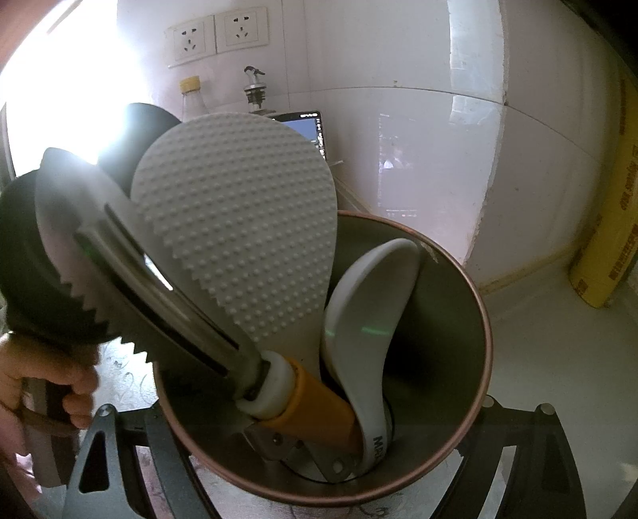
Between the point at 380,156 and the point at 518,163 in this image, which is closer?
the point at 518,163

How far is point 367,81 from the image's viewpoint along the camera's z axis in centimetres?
17.6

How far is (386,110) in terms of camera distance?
0.17 metres

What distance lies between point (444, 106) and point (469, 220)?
7.4 centimetres

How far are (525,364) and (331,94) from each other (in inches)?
15.06

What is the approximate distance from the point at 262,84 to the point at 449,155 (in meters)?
0.29

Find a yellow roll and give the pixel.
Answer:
[606, 240]

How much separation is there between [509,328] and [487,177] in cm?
17.3

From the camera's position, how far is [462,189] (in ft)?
0.42

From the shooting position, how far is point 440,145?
13.1 cm

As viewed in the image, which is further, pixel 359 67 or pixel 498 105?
pixel 359 67

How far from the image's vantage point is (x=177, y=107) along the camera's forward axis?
10.68 inches

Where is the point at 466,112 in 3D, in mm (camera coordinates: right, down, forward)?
(80, -91, 97)

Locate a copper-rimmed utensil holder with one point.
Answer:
[459,319]

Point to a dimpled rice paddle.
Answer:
(239,220)

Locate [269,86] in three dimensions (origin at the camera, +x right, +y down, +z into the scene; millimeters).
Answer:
(-86, -298, 297)

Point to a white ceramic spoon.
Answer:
[371, 296]

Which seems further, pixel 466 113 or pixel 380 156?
pixel 380 156

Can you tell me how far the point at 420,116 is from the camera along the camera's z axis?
0.14m

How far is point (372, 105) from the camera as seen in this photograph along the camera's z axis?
188mm

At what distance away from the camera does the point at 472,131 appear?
0.331ft
